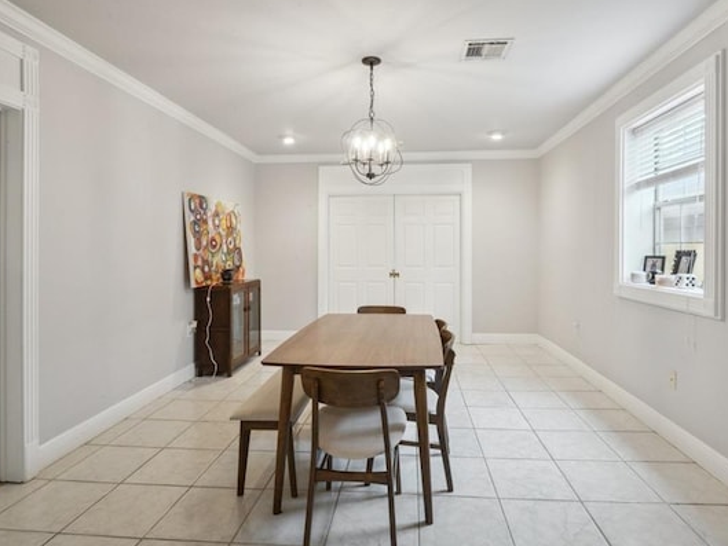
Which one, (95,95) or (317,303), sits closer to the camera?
(95,95)

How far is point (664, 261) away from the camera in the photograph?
3238 mm

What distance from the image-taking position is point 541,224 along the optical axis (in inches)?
220

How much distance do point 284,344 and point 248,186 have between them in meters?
3.82

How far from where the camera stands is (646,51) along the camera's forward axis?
286 cm

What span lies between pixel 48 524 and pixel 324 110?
3.48m

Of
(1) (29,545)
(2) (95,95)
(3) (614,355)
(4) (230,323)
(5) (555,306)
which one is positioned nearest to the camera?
(1) (29,545)

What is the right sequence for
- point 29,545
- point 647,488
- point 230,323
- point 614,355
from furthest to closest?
point 230,323
point 614,355
point 647,488
point 29,545

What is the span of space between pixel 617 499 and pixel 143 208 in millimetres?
3654

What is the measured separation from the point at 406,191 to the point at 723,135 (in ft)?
12.2

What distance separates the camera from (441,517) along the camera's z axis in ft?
6.83

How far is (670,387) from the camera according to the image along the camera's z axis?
2878mm

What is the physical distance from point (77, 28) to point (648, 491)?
4.01 metres

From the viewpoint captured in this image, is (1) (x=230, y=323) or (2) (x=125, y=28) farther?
(1) (x=230, y=323)

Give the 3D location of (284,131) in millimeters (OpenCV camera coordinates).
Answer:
(-857, -1523, 4736)

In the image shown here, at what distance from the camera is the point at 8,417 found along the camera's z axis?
2395 mm

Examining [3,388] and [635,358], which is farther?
[635,358]

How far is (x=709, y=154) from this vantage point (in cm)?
247

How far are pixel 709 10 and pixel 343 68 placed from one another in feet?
6.95

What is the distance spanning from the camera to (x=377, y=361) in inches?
79.8

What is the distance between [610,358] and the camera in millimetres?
3751

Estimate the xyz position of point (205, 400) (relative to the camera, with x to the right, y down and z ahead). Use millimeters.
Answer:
(-1313, 1059, 3691)

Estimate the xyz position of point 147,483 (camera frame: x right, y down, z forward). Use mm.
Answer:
(-1161, 1130, 2396)
